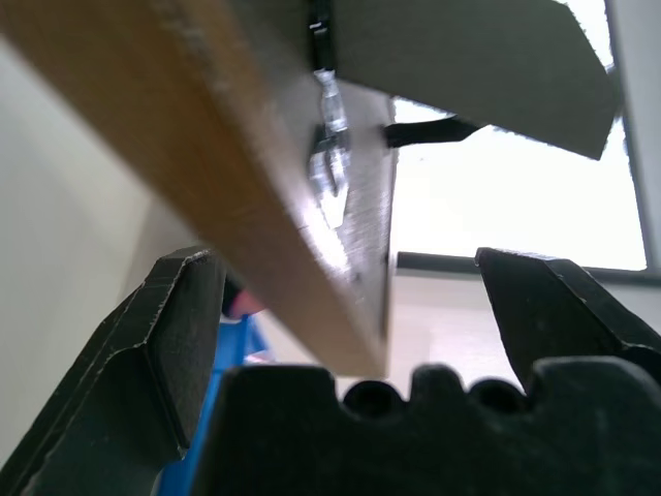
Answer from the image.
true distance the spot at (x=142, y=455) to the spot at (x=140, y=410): 7 millimeters
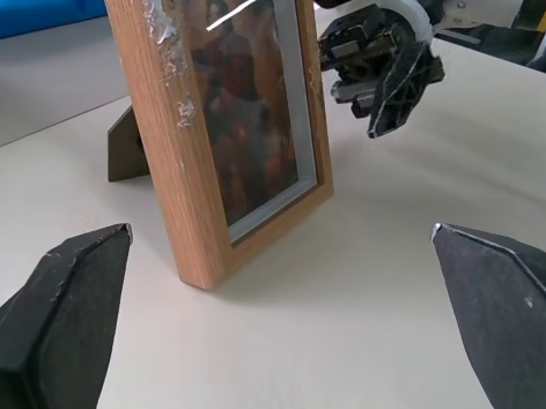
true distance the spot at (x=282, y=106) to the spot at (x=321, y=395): 152 millimeters
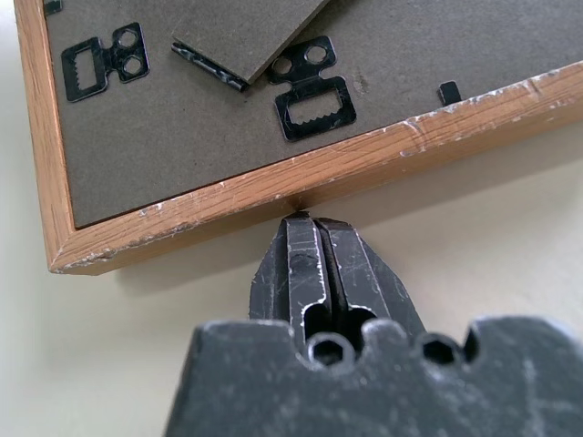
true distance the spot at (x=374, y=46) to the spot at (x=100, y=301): 120 millimeters
